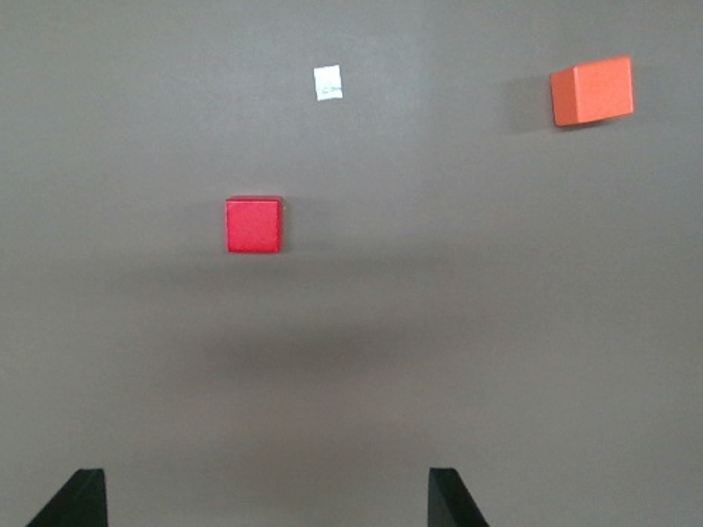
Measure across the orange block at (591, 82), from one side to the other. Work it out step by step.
Actual span ≈ 5.1 cm
Edges: (588, 62), (598, 120)
Apparent span = √((598 − 588)² + (120 − 62)²) = 59 px
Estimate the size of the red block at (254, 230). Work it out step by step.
Actual span ≈ 5.0 cm
Edges: (254, 197), (254, 252)
Apparent span = 252 − 197 = 55 px
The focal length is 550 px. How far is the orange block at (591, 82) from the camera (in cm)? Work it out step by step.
Distance from the camera = focal length × actual span ÷ apparent span = 550 × 5.1 ÷ 59 = 47.5 cm
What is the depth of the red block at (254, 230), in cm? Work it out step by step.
Distance from the camera = focal length × actual span ÷ apparent span = 550 × 5.0 ÷ 55 = 50.0 cm
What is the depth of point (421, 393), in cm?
58.4
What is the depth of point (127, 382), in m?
0.585
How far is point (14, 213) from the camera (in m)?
0.548
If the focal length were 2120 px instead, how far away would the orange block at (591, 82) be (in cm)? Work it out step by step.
Distance from the camera = focal length × actual span ÷ apparent span = 2120 × 5.1 ÷ 59 = 183.3 cm
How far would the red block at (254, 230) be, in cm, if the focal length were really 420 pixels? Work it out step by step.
Distance from the camera = focal length × actual span ÷ apparent span = 420 × 5.0 ÷ 55 = 38.2 cm
